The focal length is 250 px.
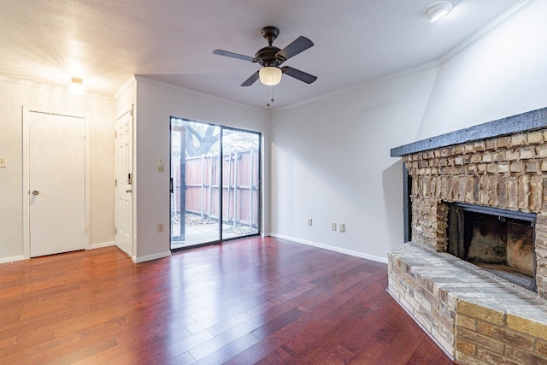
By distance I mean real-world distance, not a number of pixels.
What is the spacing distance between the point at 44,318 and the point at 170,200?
76.7 inches

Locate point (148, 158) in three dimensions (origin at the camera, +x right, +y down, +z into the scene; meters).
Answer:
(-1.75, -0.33, 3.52)

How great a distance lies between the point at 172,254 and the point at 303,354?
8.94 ft

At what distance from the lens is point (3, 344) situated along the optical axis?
5.62ft

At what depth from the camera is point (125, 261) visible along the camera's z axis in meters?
3.44

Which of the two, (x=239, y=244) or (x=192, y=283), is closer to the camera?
(x=192, y=283)

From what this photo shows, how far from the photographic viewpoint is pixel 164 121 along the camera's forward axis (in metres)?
3.66

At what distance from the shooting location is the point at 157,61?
9.52 feet

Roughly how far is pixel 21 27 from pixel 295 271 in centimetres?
360

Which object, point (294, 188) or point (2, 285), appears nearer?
point (2, 285)

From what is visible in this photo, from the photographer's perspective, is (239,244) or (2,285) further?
(239,244)

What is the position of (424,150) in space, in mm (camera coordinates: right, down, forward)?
(1475, -309, 2461)

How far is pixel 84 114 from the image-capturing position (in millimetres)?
3969

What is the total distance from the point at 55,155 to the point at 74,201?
29.0 inches

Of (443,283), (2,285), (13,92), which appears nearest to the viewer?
(443,283)

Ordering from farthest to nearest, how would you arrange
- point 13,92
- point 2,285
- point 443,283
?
point 13,92 → point 2,285 → point 443,283

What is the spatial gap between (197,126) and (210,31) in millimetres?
2066

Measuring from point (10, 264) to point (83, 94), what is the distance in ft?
8.22

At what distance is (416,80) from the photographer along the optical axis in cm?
308

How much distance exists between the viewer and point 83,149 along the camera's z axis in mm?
3963

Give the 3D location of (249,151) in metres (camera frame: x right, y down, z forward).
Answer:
(-0.46, -0.60, 4.95)

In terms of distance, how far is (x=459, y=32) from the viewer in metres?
2.34

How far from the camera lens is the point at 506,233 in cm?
227
